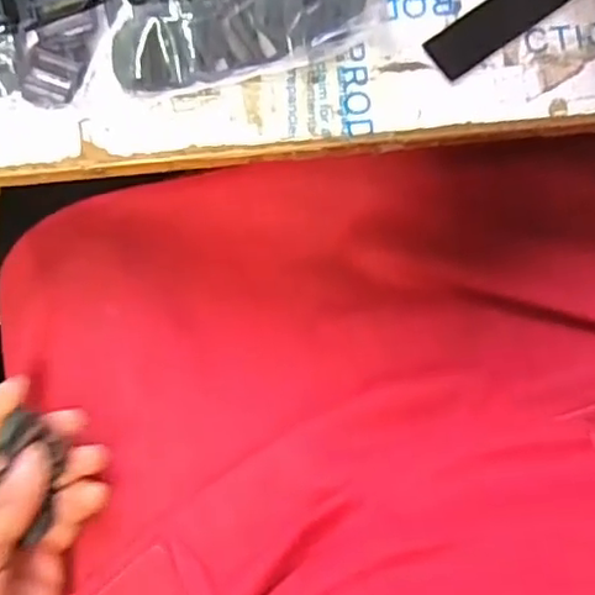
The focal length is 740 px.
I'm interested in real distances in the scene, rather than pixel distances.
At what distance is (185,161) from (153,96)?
36mm

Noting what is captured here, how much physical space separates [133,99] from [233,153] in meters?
0.057

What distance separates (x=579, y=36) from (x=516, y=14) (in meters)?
0.032

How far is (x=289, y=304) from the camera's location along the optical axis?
1.465 ft

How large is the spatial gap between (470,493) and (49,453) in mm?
193

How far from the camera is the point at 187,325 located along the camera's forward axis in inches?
16.50

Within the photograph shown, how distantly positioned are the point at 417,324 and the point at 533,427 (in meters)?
0.095

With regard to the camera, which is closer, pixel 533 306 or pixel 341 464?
pixel 341 464

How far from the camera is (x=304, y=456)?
374 millimetres

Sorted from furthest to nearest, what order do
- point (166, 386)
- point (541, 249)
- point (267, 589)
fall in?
point (541, 249), point (166, 386), point (267, 589)

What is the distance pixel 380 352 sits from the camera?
0.437 metres

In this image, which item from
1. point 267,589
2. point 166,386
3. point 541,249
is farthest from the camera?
point 541,249

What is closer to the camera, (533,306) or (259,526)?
(259,526)

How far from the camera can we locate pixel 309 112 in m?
0.360

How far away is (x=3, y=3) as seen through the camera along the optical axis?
0.345 metres

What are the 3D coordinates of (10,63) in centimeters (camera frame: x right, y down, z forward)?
(-14.3, -11.6, 34.6)

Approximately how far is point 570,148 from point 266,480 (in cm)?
26.3

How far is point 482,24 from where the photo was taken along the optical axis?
14.40 inches

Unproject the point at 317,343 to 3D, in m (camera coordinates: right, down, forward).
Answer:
(0.011, 0.026, 0.437)

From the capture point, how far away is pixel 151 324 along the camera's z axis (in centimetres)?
41.1

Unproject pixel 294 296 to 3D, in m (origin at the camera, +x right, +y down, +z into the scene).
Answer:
(-0.003, -0.001, 0.449)

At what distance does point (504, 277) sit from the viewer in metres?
0.446

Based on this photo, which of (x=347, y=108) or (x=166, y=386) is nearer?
(x=347, y=108)
